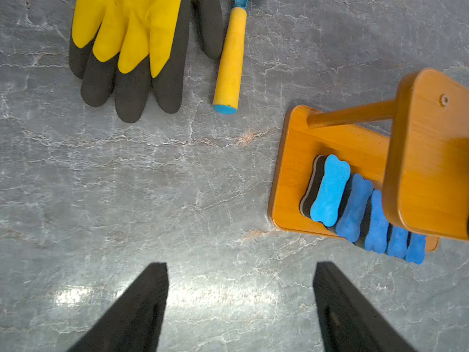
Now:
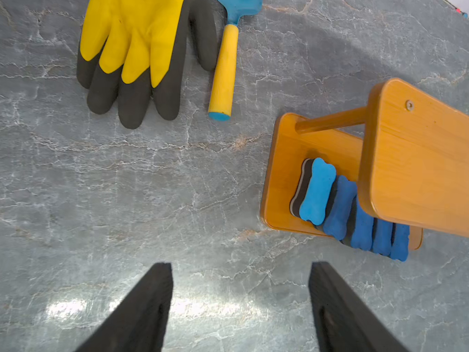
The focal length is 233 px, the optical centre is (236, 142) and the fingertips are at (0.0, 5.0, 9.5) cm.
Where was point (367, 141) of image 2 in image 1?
[395, 141]
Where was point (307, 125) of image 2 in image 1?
[321, 119]
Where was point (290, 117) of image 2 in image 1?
[301, 110]
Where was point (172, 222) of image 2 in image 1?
[174, 223]
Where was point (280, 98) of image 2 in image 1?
[290, 89]
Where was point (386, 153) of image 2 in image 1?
[416, 155]
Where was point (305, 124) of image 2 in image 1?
[318, 118]
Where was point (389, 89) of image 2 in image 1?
[423, 81]
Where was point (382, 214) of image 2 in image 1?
[409, 225]
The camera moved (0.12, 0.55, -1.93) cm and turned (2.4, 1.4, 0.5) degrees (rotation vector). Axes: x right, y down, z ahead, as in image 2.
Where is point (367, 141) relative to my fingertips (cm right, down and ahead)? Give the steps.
Same point in image 1: (395, 141)
Lens distortion: small
Without the rotation = (395, 141) rotated by (-2.4, -1.4, -0.5) degrees = (387, 149)
Disparity in x = 387 - 367 = 20 px
Pixels from centre = 387 - 236 = 151 px
Depth = (focal length × move right - pixels from centre × move ahead) / disparity = (233 × 0.12 - 151 × (-1.93)) / 20 = (27.96 - (-291.43)) / 20 = 319.39 / 20 = 16.0 cm
Right of the camera = (x - centre x) × depth / focal length = (367 - 236) × 16.0 / 233 = 9.0 cm
Down from the camera = (y - centre y) × depth / focal length = (141 - 142) × 16.0 / 233 = -0.1 cm
Offset = (right, down, depth) - fingertips = (9.0, -0.1, 16.0) - (0.0, 5.0, 9.5) = (9.0, -5.1, 6.5) cm
Between the fingers? no
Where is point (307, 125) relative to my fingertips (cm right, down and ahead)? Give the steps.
Same point in image 1: (321, 119)
Lens distortion: small
Without the rotation = (321, 119) rotated by (-2.4, -1.4, -0.5) degrees = (314, 128)
Disparity in x = 314 - 307 = 7 px, too small to triangulate
Depth ≈ 27.7 cm
Right of the camera = (x - centre x) × depth / focal length = (307 - 236) × 27.7 / 233 = 8.4 cm
Down from the camera = (y - centre y) × depth / focal length = (125 - 142) × 27.7 / 233 = -2.0 cm
Offset = (right, down, depth) - fingertips = (8.4, -2.0, 27.7) - (0.0, 5.0, 9.5) = (8.4, -7.0, 18.2) cm
Between the fingers? no
